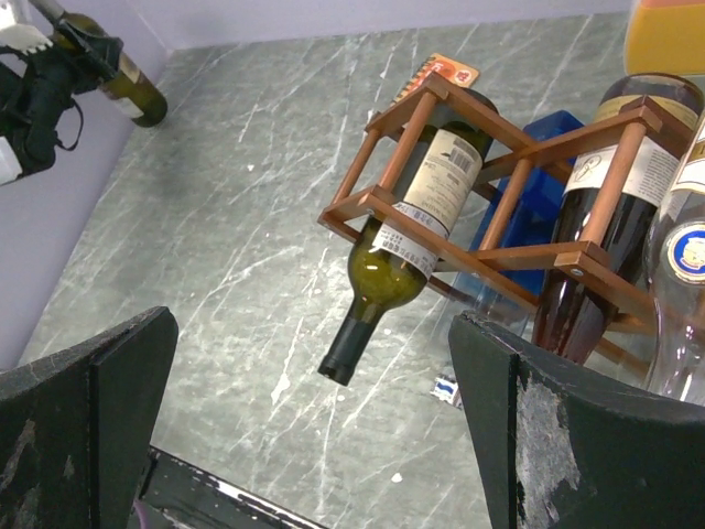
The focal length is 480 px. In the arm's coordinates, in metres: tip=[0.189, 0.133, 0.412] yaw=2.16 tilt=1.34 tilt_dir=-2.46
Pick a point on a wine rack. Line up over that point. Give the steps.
Wine rack: pixel (643, 121)
Going straight down, the gripper lands at: (476, 442)
Error right in the picture ≈ 0.160 m
Error up in the picture ≈ 0.173 m
Picture right, in the arm's axes = (cos(yaw), sin(yaw)) = (cos(2.16), sin(2.16)) = (-0.556, 0.831)
Picture up, in the arm's axes = (-sin(yaw), cos(yaw)) = (-0.831, -0.556)
Move = error right * picture right + error up * picture up = 0.160 * (-0.556, 0.831) + 0.173 * (-0.831, -0.556) = (-0.233, 0.037) m
Goal = tip + move = (0.189, 0.133) + (-0.233, 0.037) = (-0.044, 0.170) m
Distance to move = sqrt((-0.233)^2 + 0.037^2) = 0.236 m
Lined up before the move (within 0.02 m)? 0.236 >= 0.02, so no
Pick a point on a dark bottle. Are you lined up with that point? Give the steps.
Dark bottle: pixel (576, 314)
Going straight down, the gripper lands at: (476, 442)
Error right in the picture ≈ 0.102 m
Error up in the picture ≈ 0.073 m
Picture right, in the arm's axes = (cos(yaw), sin(yaw)) = (cos(2.16), sin(2.16)) = (-0.556, 0.831)
Picture up, in the arm's axes = (-sin(yaw), cos(yaw)) = (-0.831, -0.556)
Move = error right * picture right + error up * picture up = 0.102 * (-0.556, 0.831) + 0.073 * (-0.831, -0.556) = (-0.117, 0.044) m
Goal = tip + move = (0.189, 0.133) + (-0.117, 0.044) = (0.072, 0.177) m
Distance to move = sqrt((-0.117)^2 + 0.044^2) = 0.125 m
Lined up (within 0.02 m)? 0.125 >= 0.02, so no
